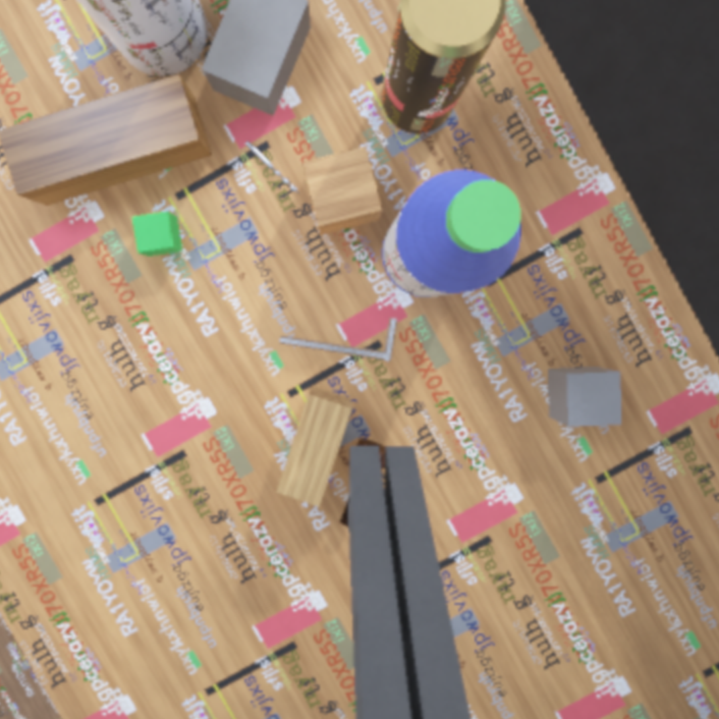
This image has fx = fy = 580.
From the camera's viewpoint, the closer of the hex key near [347, 349] and the can near [440, 37] is the can.
Of the bottle near [467, 225] and the cube near [157, 233], the more remote from the camera is the cube.
Between the surface at [542, 687] and the block near [343, 190], the one more in the foreground is the block near [343, 190].
